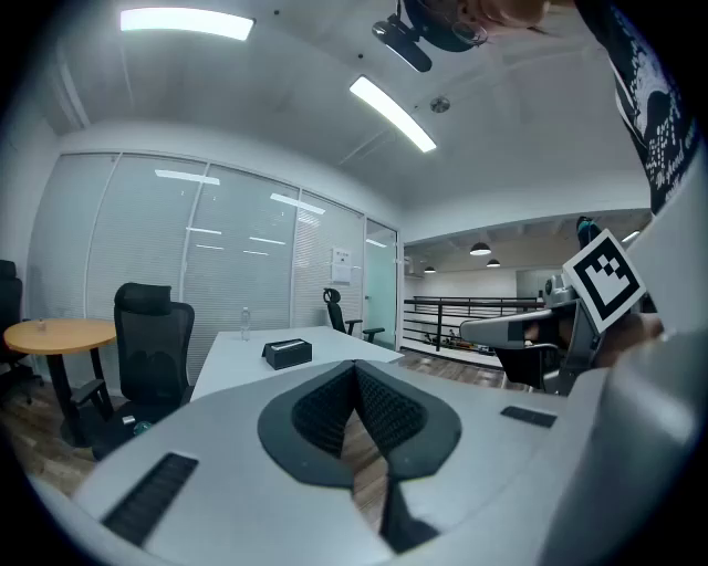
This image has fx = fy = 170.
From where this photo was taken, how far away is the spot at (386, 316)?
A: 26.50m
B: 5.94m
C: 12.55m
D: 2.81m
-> D
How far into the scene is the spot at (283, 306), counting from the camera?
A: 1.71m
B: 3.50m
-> A
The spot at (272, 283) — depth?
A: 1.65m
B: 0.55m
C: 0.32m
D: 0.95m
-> A
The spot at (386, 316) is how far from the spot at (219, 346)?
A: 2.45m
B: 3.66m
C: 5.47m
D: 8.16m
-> A
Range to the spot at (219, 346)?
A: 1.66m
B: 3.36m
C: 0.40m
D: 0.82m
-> D
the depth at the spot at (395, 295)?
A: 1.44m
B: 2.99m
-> B
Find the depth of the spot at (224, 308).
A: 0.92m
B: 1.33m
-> B
